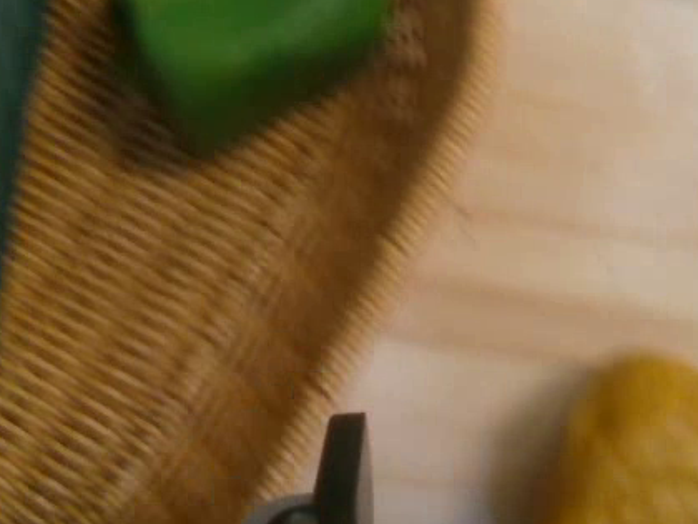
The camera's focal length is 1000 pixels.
Do you have the basket in sight?
=> Yes.
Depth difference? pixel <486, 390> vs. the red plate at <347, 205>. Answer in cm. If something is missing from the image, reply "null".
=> null
Point to the green pepper. If something is missing from the image, reply "null".
=> <243, 2>
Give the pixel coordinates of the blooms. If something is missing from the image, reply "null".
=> null
camera to pixel <662, 423> distance pls
Answer in cm.
=> 28.8cm.
